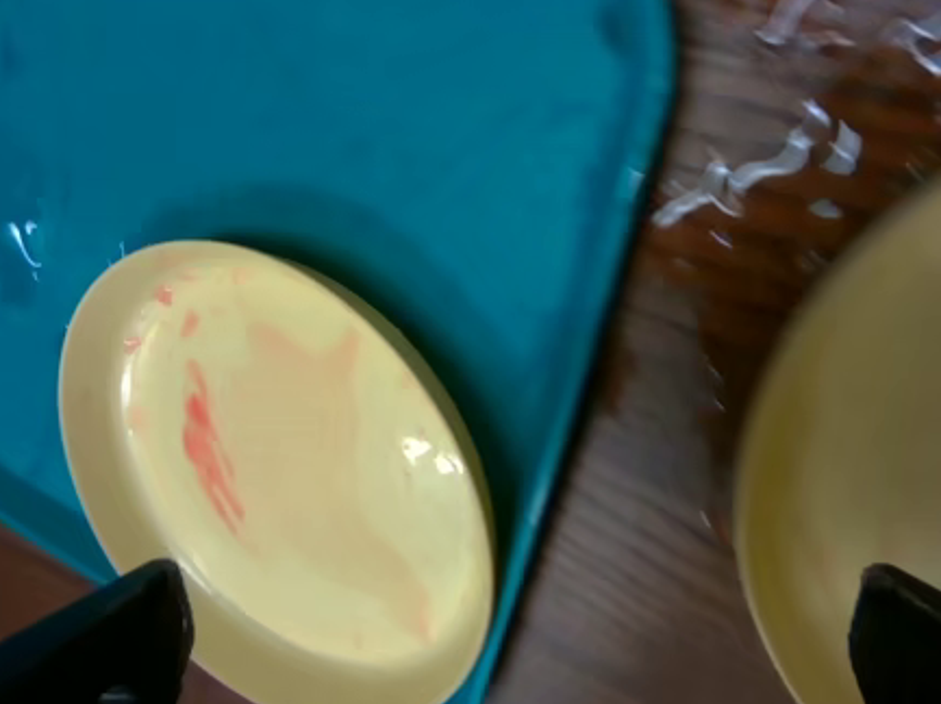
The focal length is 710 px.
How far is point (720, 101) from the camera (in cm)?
16.8
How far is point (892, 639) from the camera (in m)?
0.085
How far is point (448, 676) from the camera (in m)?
0.248
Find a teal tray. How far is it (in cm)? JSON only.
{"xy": [381, 116], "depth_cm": 20.3}
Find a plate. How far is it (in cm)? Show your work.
Location: (274, 466)
Endpoints: (104, 273), (460, 683)
Span in the image = sqrt((460 - 104)**2 + (683 - 273)**2) = 543 px
Actual span ~ 19.1 cm
Distance = focal length * actual span / span in the image = 710 * 19.1 / 543 = 25.0 cm
